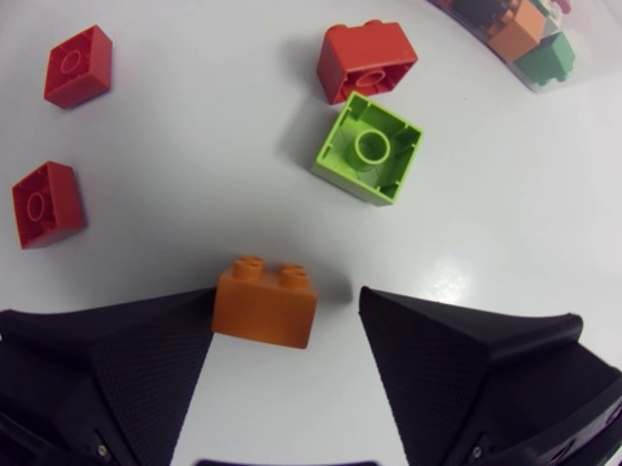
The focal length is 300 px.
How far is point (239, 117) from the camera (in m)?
0.120
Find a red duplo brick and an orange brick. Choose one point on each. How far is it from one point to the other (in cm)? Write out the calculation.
Red duplo brick: at (367, 58), depth ≈ 9.1 cm
Orange brick: at (267, 299), depth ≈ 8.8 cm
Gap across the image ≈ 8.8 cm
Depth gap = 9.1 - 8.8 = 0.3 cm
Total distance = √(gap across the image² + depth gap²) = √(8.8² + 0.3²) = 8.8 cm
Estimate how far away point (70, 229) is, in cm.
10.3
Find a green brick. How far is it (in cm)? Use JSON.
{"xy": [373, 172], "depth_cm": 11.3}
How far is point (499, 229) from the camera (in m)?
0.124
